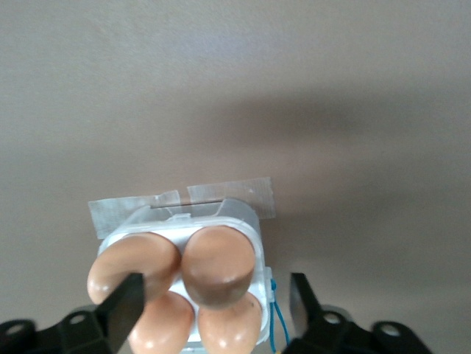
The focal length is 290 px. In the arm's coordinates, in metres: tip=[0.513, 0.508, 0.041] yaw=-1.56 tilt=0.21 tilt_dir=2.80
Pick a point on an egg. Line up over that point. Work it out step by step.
Egg: pixel (218, 259)
Spot straight below the gripper: (218, 282)
Offset right in the image ≈ 0.001 m
Offset up in the image ≈ 0.020 m
Image right, in the arm's axes = (cos(yaw), sin(yaw)) = (cos(-1.56), sin(-1.56)) = (0.011, -1.000)
Image up, in the arm's axes = (-sin(yaw), cos(yaw)) = (1.000, 0.011)
Move = offset right · image right + offset up · image up = 0.001 · (0.011, -1.000) + 0.020 · (1.000, 0.011) = (0.020, -0.001) m
Target = tip + move = (0.513, 0.508) + (0.020, -0.001) = (0.533, 0.507) m
Length of the move = √(0.020² + (-0.001)²) = 0.02002 m
Already lined up (within 0.02 m)? 0.02002 ≥ 0.02, so no
